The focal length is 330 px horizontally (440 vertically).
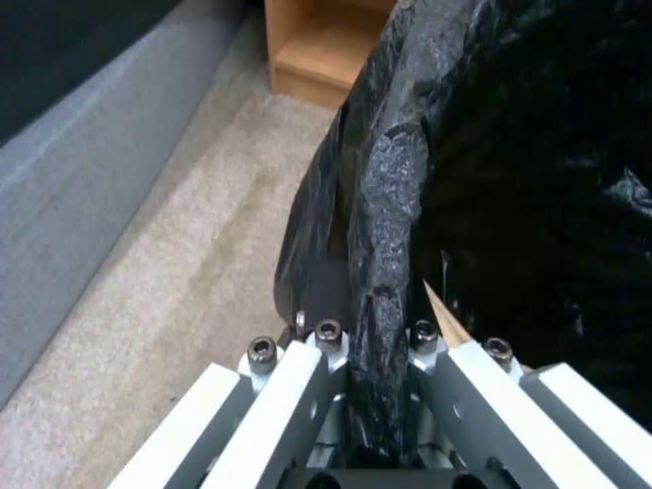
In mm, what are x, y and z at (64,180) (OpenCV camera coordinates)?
(-354, -68, 444)

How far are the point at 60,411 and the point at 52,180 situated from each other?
0.225 meters

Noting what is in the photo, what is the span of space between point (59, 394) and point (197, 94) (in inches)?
19.90

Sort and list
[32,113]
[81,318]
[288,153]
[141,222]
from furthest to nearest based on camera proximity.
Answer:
[288,153] → [141,222] → [81,318] → [32,113]

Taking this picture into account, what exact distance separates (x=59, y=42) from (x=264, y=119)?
1.273ft

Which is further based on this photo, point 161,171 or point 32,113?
point 161,171

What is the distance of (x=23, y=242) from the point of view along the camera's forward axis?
407 millimetres

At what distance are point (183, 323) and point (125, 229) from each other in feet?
0.631

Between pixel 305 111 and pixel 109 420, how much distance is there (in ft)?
1.907

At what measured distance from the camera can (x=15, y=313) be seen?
1.362 ft

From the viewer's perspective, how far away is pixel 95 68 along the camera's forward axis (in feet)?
1.547

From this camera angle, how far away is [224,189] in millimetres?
634

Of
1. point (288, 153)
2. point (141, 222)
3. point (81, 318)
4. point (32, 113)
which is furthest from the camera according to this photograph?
point (288, 153)

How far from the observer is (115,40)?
1.605 ft

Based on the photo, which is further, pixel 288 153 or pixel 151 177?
pixel 288 153

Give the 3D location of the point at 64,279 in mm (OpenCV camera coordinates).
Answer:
(-377, 35, 472)

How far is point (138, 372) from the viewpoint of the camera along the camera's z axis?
45.6 cm

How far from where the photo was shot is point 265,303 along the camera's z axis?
0.518m

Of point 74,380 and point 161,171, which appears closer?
point 74,380

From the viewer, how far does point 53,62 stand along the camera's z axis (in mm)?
414

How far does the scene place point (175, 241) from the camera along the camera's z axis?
1.867 feet

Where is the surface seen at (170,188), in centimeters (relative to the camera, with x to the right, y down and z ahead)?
(-29.9, -8.4, 63.0)

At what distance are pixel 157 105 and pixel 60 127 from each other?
19.4cm
